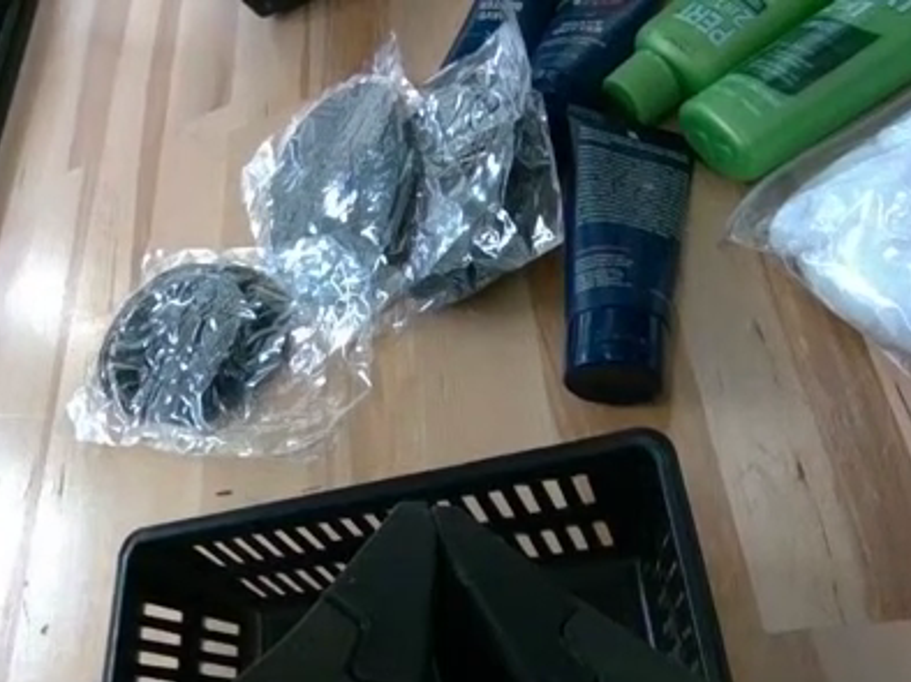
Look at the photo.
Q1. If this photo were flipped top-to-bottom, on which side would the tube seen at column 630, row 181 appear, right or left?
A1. Right.

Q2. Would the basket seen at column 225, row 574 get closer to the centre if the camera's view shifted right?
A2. No.

